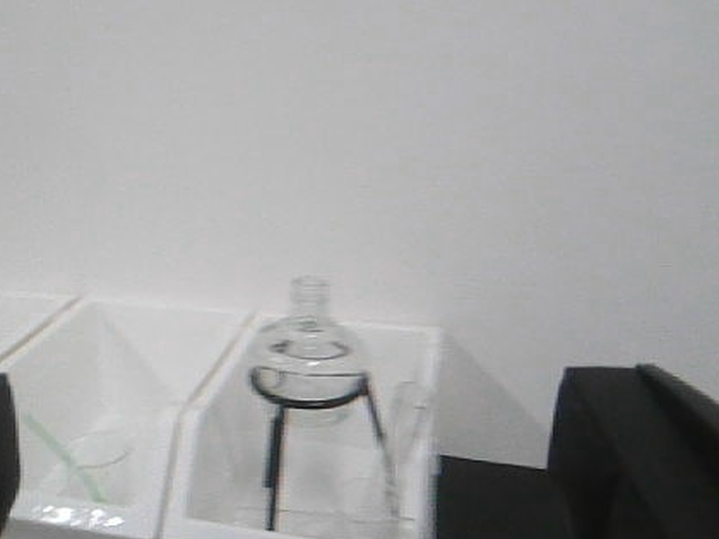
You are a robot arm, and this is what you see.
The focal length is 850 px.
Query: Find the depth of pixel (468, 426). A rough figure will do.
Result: 73 centimeters, roughly.
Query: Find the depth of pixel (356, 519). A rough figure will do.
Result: 62 centimeters, roughly.
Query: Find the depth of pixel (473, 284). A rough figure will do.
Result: 69 centimeters, roughly.
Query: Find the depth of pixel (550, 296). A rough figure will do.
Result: 68 centimeters, roughly.
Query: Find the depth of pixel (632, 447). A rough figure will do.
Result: 10 centimeters, roughly.
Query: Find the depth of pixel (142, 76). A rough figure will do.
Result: 67 centimeters, roughly.
